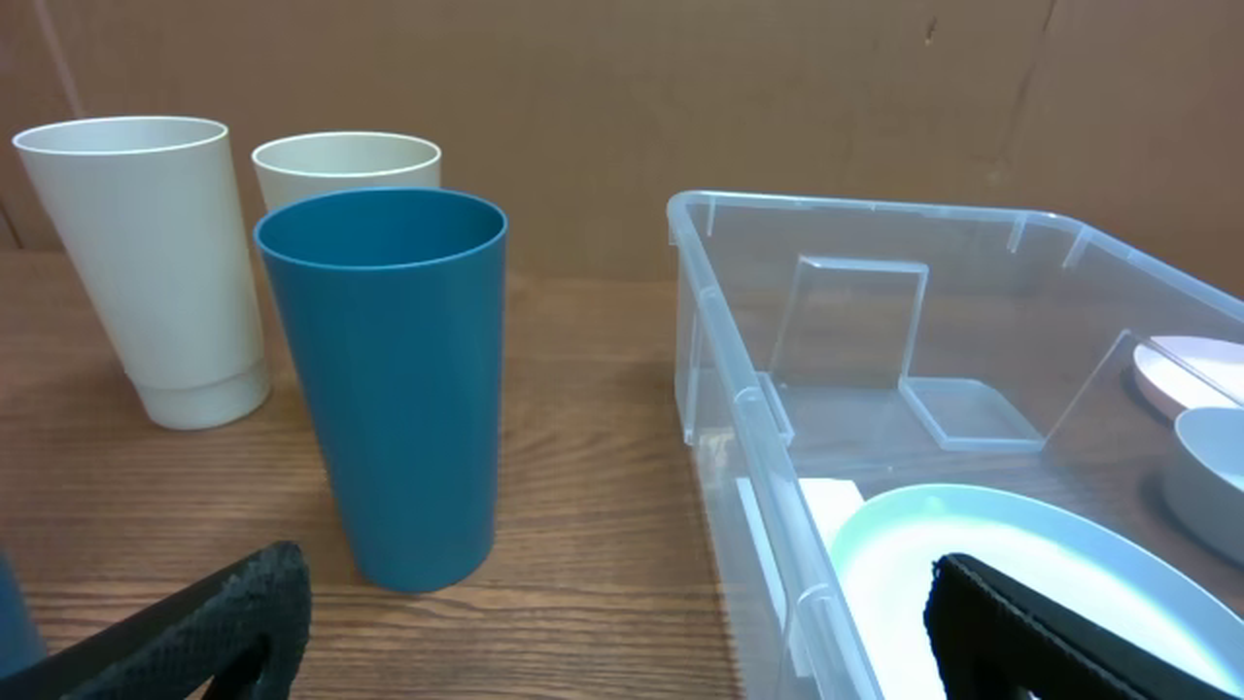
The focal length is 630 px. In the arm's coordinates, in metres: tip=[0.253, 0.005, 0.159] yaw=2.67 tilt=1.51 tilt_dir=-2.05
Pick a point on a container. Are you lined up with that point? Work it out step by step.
Container: at (914, 337)
Going straight down, the gripper lands: below the image
Gap right in the image ≈ 0.224 m
Gap up in the image ≈ 0.339 m
Image right, in the arm's axes = (cos(yaw), sin(yaw)) = (cos(2.67), sin(2.67)) = (-0.891, 0.454)
Image up, in the arm's axes = (-sin(yaw), cos(yaw)) = (-0.454, -0.891)
Move = gap right × image right + gap up × image up = 0.224 × (-0.891, 0.454) + 0.339 × (-0.454, -0.891) = (-0.353, -0.200) m
New position = tip + move = (0.253, 0.005) + (-0.353, -0.200) = (-0.100, -0.195) m
Length of the move = √((-0.353)² + (-0.200)²) = 0.406 m
Lined up (within 0.02 m)? 0.406 ≥ 0.02, so no
